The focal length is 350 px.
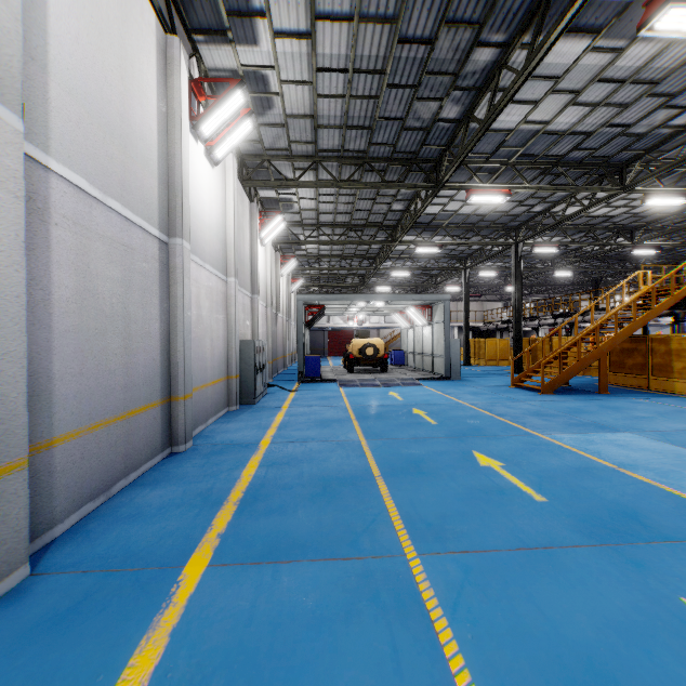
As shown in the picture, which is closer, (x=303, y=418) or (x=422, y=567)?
(x=422, y=567)

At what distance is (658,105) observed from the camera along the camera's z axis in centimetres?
1054

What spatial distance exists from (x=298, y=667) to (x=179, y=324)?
584 cm

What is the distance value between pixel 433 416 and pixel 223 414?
6030 mm

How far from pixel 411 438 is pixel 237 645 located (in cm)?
549

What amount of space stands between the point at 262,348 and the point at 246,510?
9.28 m

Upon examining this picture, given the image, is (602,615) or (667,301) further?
(667,301)

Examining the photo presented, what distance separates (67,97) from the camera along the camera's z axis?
401 centimetres

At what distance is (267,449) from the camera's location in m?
6.78

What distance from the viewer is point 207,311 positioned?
29.1 ft

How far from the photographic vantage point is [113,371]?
4823 mm

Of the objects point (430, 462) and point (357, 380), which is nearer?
point (430, 462)

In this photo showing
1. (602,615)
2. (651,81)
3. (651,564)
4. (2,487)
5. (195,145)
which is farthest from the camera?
(651,81)

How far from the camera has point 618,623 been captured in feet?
8.33

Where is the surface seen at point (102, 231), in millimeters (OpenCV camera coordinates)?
(-3215, -1494, 4620)

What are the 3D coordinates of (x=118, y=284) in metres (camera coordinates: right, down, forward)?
(-3.23, -0.85, 4.98)

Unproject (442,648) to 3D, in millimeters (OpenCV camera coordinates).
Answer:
(672, 2076, 2352)

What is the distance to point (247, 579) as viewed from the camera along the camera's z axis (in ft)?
10.0

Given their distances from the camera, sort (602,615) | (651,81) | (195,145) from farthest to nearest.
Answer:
(651,81) → (195,145) → (602,615)

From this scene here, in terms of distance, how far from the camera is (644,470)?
550cm

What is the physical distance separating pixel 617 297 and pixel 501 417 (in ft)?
172

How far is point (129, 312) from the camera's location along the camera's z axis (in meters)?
5.25

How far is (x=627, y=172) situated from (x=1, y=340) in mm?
20452
